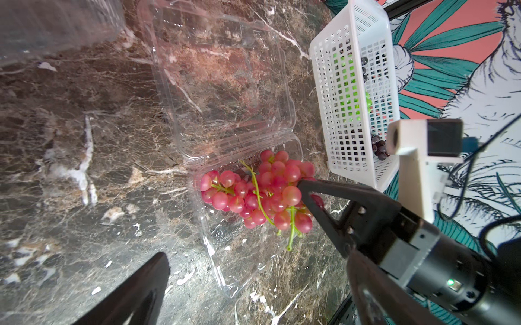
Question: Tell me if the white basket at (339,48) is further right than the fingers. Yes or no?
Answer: Yes.

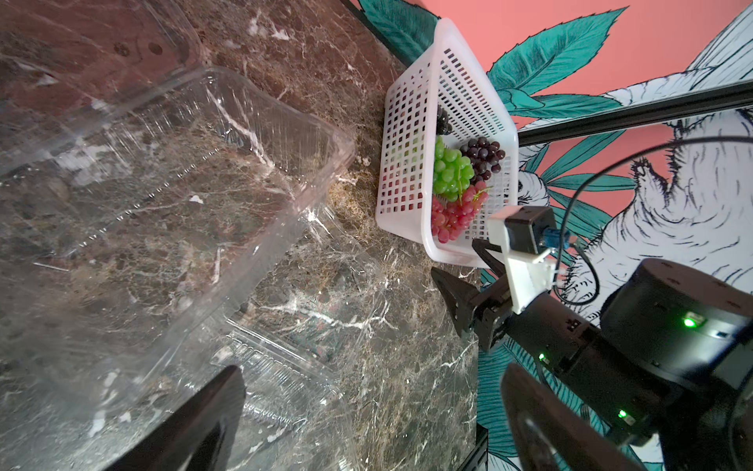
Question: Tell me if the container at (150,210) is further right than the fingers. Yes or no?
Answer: No.

